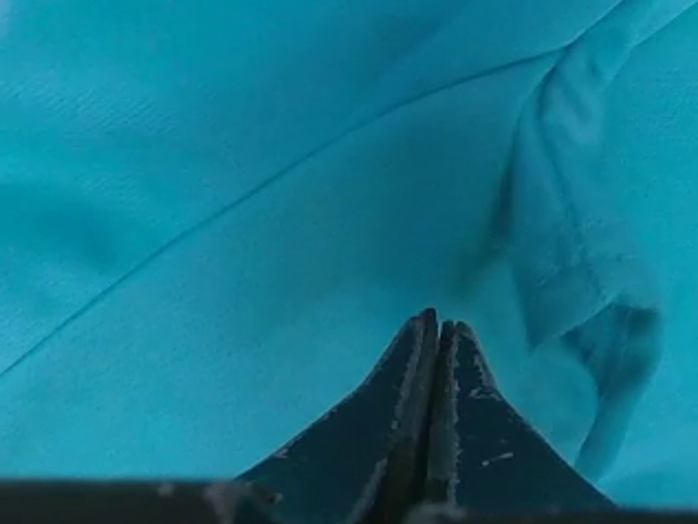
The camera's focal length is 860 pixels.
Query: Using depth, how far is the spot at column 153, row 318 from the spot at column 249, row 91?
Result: 4.6 cm.
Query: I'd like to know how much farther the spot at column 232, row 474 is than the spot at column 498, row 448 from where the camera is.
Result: 9.2 cm.
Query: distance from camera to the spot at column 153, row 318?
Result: 16.6 cm.
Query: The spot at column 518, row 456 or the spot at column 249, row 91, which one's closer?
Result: The spot at column 518, row 456.
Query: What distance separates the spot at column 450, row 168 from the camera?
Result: 16.4 cm.
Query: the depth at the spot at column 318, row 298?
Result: 17.0 cm.
